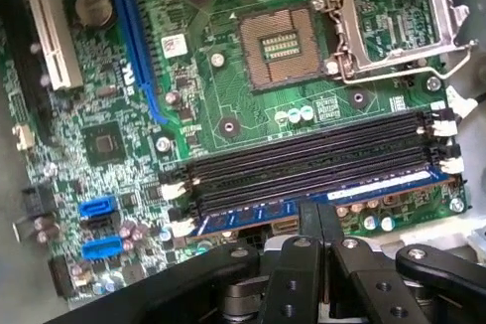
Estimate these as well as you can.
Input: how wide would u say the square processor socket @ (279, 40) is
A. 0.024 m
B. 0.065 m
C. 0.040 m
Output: C
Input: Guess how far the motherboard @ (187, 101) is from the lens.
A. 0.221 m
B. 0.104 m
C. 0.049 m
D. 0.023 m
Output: A
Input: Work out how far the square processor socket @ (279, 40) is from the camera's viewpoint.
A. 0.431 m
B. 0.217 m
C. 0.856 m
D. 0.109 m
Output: B
